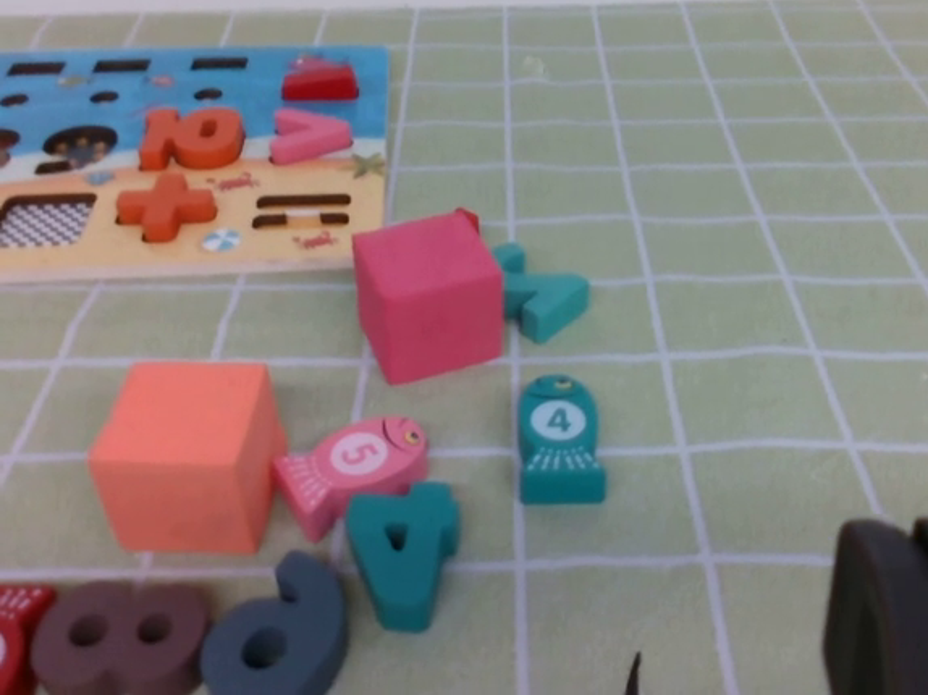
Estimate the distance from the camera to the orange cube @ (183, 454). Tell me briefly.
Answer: 23.5cm, roughly.
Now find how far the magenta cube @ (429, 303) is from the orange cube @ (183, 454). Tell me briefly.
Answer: About 8.5cm.
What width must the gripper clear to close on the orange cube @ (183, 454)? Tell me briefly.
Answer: Approximately 4.6cm.
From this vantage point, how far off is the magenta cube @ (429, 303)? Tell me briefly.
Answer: Looks like 28.8cm.
